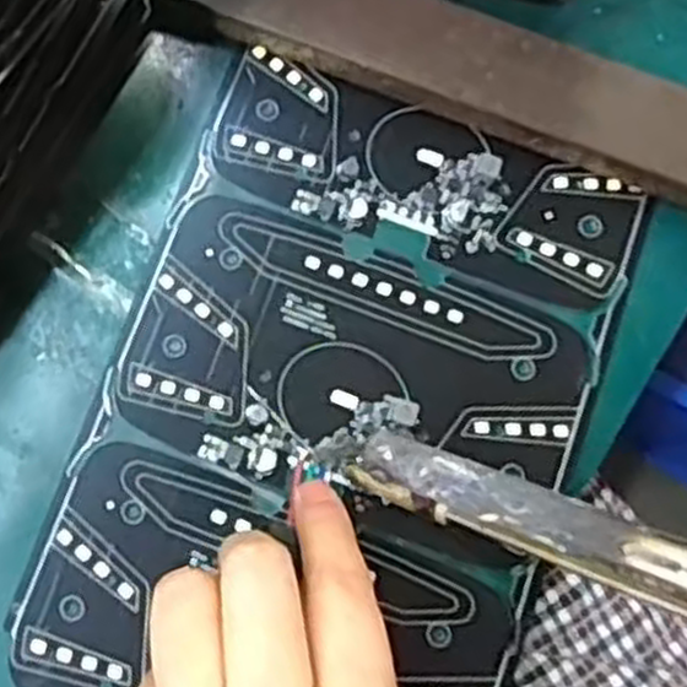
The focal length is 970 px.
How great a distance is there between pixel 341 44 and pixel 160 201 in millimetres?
72

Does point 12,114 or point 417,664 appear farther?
point 417,664

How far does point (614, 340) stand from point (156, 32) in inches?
6.65

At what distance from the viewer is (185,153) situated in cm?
29.3

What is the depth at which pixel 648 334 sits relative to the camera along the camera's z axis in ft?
1.020

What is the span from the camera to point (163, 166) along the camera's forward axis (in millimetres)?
292

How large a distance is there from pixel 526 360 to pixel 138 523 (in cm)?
12.3

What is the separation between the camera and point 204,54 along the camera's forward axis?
0.298 metres

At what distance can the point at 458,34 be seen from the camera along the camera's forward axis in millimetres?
297

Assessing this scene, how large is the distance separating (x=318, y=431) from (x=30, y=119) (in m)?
0.122

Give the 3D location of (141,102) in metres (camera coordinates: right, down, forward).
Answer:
(-0.064, -0.076, 0.294)

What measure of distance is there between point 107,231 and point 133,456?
69mm

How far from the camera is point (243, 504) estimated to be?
0.916 ft

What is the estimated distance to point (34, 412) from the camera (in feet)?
0.899

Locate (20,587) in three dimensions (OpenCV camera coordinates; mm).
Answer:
(-92, 69, 268)

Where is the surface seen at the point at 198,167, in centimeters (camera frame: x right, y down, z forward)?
(-4.5, -5.5, 29.3)

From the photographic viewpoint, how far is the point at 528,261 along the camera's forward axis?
1.001 ft

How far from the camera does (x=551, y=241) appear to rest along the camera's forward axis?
307 millimetres

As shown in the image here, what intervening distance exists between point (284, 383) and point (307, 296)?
0.027m
